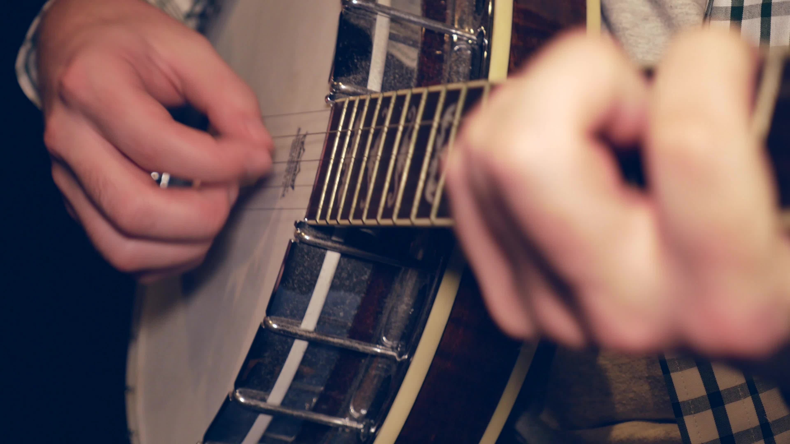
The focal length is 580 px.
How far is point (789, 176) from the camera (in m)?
0.094
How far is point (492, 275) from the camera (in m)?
0.127
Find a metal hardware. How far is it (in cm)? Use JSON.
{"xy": [327, 338], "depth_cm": 21.8}
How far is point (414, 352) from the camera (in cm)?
22.0
